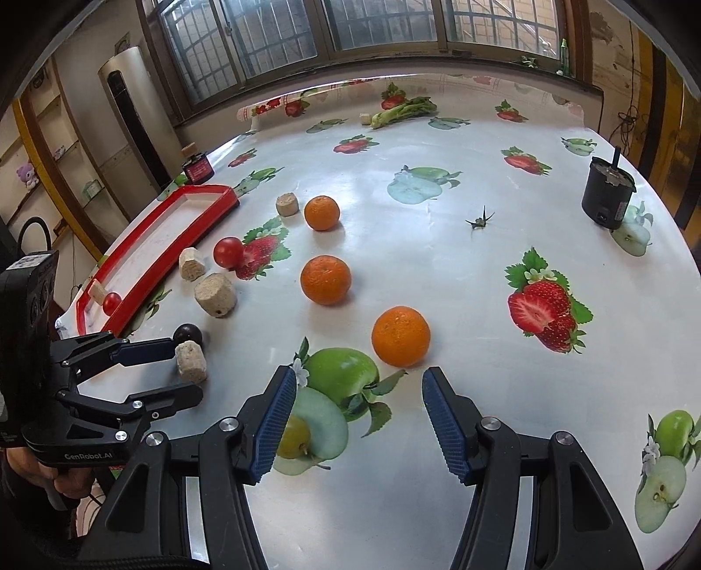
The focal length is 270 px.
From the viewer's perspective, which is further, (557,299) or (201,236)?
(201,236)

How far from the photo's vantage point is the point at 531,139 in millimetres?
337

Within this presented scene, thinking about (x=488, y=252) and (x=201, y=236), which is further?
(x=201, y=236)

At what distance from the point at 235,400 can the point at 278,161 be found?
1.323 ft

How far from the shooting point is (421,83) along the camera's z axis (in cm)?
45.1

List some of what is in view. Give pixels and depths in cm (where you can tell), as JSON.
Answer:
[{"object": "black cup", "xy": [609, 197]}, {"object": "leafy vegetable", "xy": [403, 109], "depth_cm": 42.6}, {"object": "small red jar", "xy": [197, 169], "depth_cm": 43.4}, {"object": "small green fruit", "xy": [293, 438], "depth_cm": 12.7}, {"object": "orange", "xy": [401, 335], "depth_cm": 14.4}]

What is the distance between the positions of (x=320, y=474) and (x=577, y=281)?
0.235 meters

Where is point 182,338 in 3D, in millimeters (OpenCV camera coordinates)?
(-141, 30, 183)

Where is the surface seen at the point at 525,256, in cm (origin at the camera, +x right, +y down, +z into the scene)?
(14.0, -3.8, 19.3)

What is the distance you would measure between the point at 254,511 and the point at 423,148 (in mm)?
444

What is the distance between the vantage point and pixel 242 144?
1.882 ft

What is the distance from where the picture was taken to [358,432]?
0.468 ft

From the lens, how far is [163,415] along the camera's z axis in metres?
0.122

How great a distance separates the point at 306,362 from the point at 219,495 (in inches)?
5.11

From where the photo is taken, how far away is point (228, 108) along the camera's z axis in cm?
131.5

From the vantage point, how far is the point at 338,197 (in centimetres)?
29.0

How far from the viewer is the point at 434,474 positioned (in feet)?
0.393

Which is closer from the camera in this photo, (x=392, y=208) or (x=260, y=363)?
(x=260, y=363)
